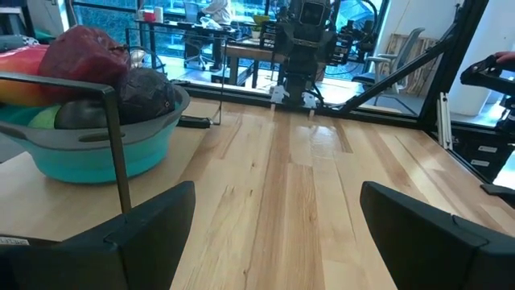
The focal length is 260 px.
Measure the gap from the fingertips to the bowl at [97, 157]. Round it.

22 cm in a straight line.

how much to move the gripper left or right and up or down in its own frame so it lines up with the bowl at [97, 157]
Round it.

It's 17 cm to the left and 4 cm down.

